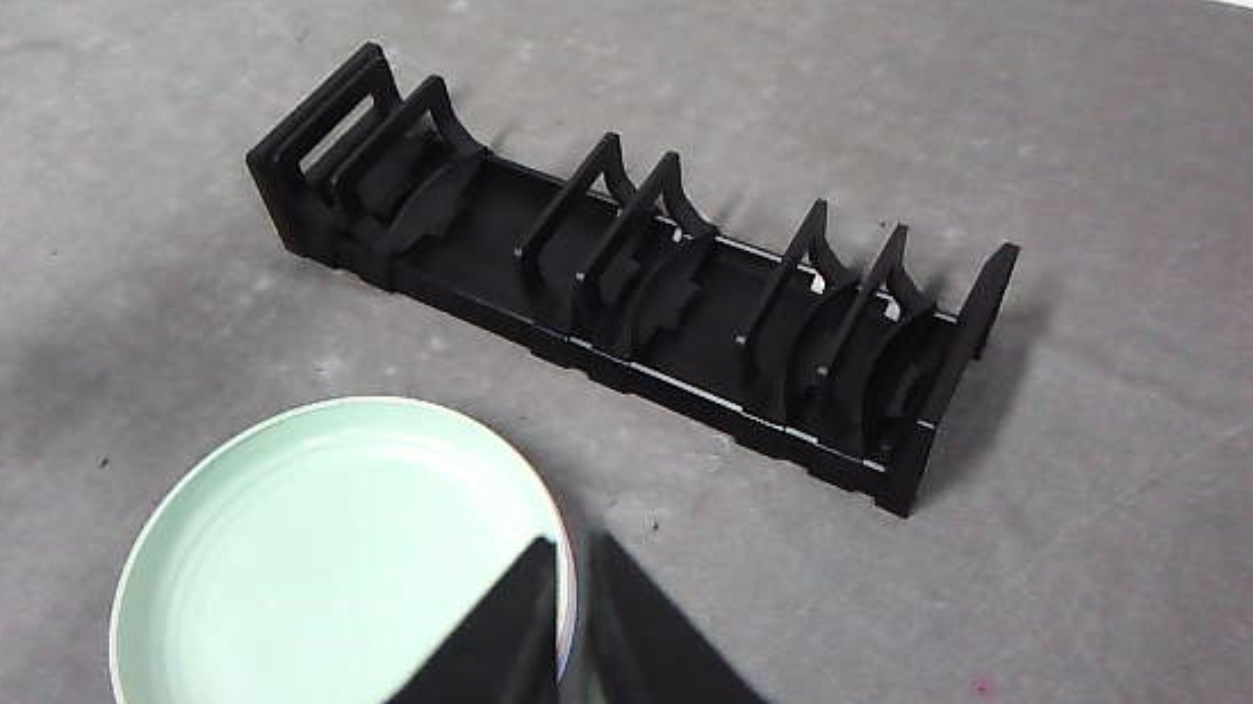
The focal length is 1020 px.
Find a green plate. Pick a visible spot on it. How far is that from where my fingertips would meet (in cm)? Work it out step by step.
Where the fingertips would meet: at (575, 569), depth ≈ 12.3 cm
Green plate: at (317, 554), depth ≈ 50.4 cm
Ahead = object depth - fingertip depth = 50.4 - 12.3 = 38.1 cm
Right of the fingertips ≈ -12.3 cm
Down from the fingertips ≈ 8.4 cm
Total distance = √(ahead² + right² + down²) = √(38.1² + (-12.3)² + 8.4²) = 40.9 cm
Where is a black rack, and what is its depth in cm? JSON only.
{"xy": [825, 365], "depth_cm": 46.6}
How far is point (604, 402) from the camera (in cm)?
55.4
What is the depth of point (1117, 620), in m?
0.456
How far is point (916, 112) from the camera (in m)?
0.669
